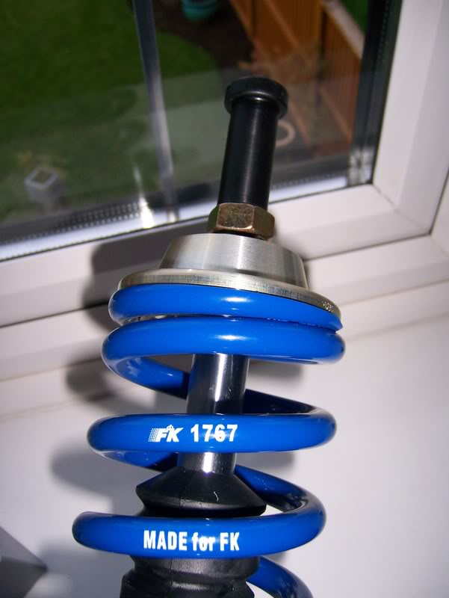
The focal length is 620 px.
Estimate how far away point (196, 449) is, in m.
0.19
